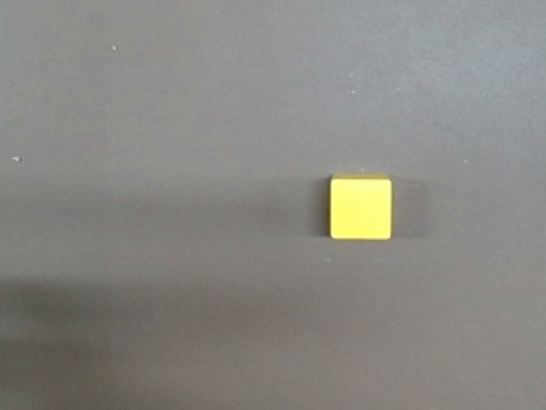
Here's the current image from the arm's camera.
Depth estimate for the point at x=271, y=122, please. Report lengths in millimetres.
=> 616 mm
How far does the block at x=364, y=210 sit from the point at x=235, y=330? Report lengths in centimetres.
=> 17.2 cm
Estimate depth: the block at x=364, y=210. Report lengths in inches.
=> 22.5 in
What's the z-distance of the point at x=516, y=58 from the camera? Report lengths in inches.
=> 23.0 in
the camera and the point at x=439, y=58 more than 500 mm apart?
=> yes
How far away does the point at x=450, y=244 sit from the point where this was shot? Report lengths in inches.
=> 24.1 in
